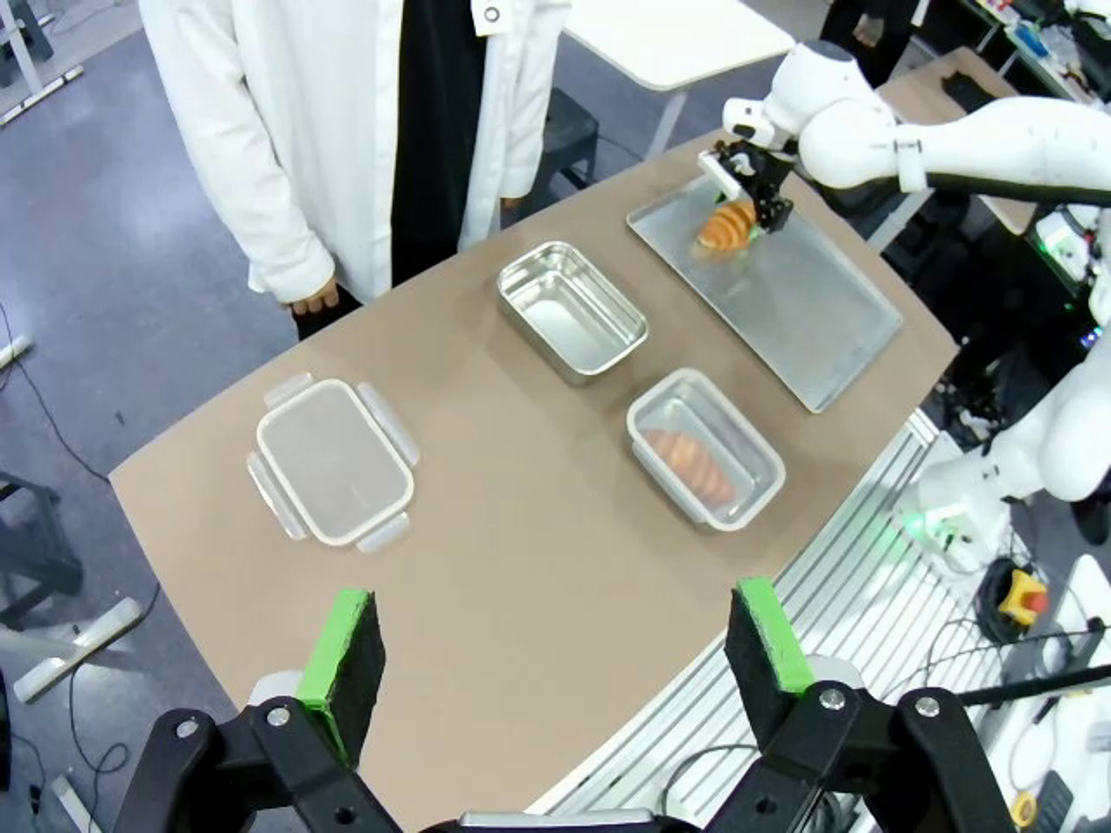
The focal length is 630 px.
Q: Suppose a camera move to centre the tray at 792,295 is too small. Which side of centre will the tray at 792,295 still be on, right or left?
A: Right
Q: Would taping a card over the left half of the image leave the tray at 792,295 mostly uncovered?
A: Yes
